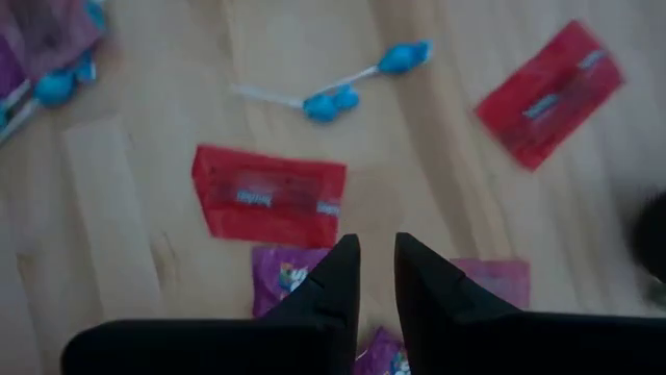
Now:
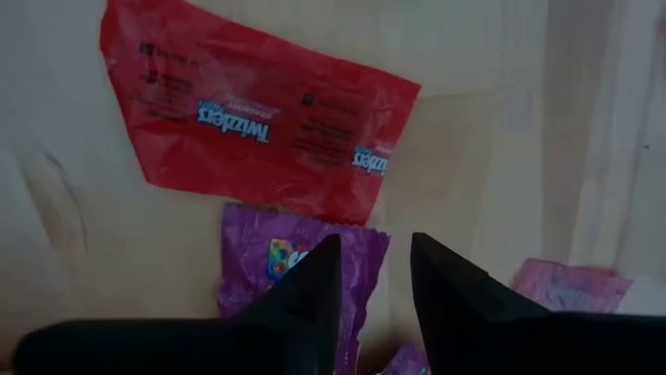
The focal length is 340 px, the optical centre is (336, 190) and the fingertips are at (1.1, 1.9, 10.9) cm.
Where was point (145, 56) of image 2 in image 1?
[211, 174]
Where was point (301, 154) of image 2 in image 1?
[289, 210]
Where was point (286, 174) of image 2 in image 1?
[283, 222]
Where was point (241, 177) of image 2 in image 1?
[260, 228]
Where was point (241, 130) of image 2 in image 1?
[257, 202]
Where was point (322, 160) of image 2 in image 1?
[300, 212]
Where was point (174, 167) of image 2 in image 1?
[225, 226]
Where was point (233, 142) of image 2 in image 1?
[254, 209]
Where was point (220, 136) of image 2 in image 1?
[247, 207]
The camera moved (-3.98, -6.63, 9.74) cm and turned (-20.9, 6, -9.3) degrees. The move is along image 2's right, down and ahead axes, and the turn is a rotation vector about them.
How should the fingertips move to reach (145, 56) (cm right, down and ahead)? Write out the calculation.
Match in image 1: (211, 174)
Lens distortion: small
Corrected for the turn = (211, 174) rotated by (20.9, -6, 9.3) degrees = (169, 10)
Parallax in y = 10 − 56 = -46 px
Pixels from centre = 10 − 190 = -180 px
Depth = (focal length × move down − pixels from centre × move ahead) ÷ parallax = (340 × (-6.63) − (-180) × 9.74) ÷ (-46) = (-2254.2 − (-1753.2)) ÷ (-46) = -501 ÷ (-46) = 10.9 cm
Right of the camera = (x − centre x) × depth ÷ focal length = (145 − 336) × 10.9 ÷ 340 = -6.1 cm
Down from the camera = (y − centre y) × depth ÷ focal length = (56 − 190) × 10.9 ÷ 340 = -4.3 cm
Offset = (right, down, depth) − fingertips = (-6.1, -4.3, 10.9) − (1.1, 1.9, 10.9) = (-7.2, -6.2, 0.0) cm
Would closing now pinch that exact spot? no
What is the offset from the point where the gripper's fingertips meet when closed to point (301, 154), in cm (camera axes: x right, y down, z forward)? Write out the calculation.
Match in image 1: (289, 210)
Lens distortion: small
Corrected for the turn = (289, 210) rotated by (20.9, -6, 9.3) degrees = (256, 70)
Parallax in y = 70 − 154 = -84 px
Pixels from centre = 70 − 190 = -120 px
Depth = (focal length × move down − pixels from centre × move ahead) ÷ parallax = (340 × (-6.63) − (-120) × 9.74) ÷ (-84) = (-2254.2 − (-1168.8)) ÷ (-84) = -1085.4 ÷ (-84) = 12.9 cm
Right of the camera = (x − centre x) × depth ÷ focal length = (301 − 336) × 12.9 ÷ 340 = -1.3 cm
Down from the camera = (y − centre y) × depth ÷ focal length = (154 − 190) × 12.9 ÷ 340 = -1.4 cm
Offset = (right, down, depth) − fingertips = (-1.3, -1.4, 12.9) − (1.1, 1.9, 10.9) = (-2.4, -3.3, 2.0) cm
Would closing now pinch that exact spot? no
